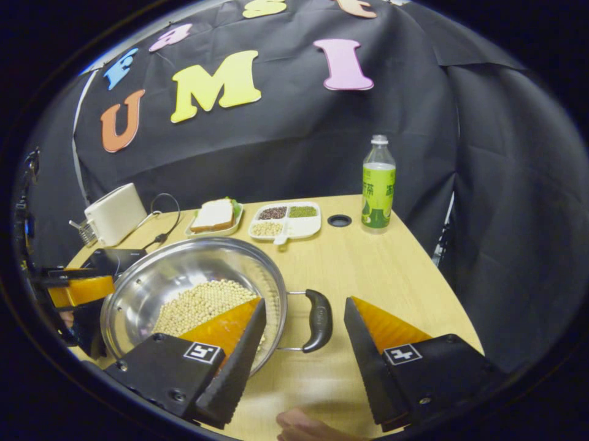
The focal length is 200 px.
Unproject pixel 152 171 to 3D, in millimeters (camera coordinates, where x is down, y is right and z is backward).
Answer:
(-233, -598, -645)

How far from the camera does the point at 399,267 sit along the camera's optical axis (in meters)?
0.274

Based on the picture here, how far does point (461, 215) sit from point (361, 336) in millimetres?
744

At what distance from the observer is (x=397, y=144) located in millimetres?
567

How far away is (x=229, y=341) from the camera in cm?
8.1

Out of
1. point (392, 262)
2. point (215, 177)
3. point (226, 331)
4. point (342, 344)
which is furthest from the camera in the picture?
point (215, 177)

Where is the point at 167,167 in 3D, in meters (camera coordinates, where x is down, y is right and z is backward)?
(-0.242, -0.509, -0.645)

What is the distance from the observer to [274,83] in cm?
51.2

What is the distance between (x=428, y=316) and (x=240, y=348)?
0.763ft

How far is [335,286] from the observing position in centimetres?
26.8

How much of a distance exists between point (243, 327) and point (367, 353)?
7.2 cm

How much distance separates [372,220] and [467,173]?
1.619 feet

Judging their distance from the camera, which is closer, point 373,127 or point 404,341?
point 404,341

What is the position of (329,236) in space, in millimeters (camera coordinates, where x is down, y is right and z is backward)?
(35, 69, -387)

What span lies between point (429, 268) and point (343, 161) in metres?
0.501

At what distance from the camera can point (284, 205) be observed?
52.0 centimetres

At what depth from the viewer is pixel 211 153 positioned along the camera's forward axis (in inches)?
24.92

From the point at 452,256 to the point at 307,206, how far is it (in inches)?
27.20

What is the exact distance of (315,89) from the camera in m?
0.511

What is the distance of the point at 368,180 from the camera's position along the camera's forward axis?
321 millimetres

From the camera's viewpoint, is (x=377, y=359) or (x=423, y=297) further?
(x=423, y=297)

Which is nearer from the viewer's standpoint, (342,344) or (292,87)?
(342,344)

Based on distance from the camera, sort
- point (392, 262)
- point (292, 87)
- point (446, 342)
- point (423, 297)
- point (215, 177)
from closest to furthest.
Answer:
point (446, 342)
point (423, 297)
point (392, 262)
point (292, 87)
point (215, 177)
